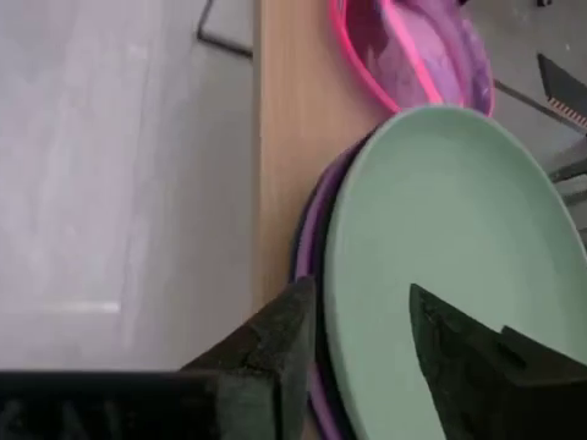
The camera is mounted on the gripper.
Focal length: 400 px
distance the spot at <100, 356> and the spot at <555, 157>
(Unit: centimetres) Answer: 301.5
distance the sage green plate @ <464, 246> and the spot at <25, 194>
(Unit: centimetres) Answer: 27.6
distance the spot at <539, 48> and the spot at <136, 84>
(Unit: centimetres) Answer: 340.3
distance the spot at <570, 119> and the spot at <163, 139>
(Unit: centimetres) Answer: 336.3
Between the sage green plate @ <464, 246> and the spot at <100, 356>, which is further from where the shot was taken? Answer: spot at <100, 356>
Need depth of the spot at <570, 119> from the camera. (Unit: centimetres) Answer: 281.1
